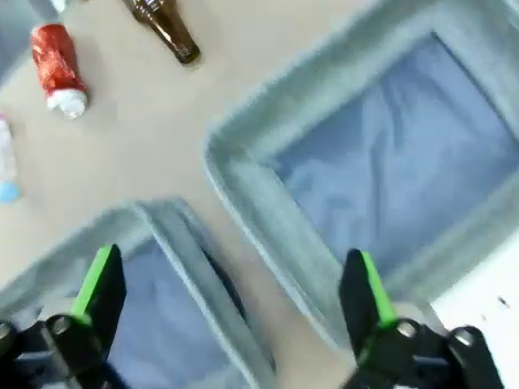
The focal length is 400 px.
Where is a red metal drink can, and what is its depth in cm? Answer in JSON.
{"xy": [56, 66], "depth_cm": 46.7}
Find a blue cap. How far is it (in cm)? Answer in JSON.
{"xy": [6, 191], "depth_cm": 48.3}
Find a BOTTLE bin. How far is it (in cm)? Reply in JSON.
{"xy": [173, 234], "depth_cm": 32.9}
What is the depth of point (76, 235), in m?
0.339
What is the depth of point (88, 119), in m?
0.486
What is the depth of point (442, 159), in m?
0.323
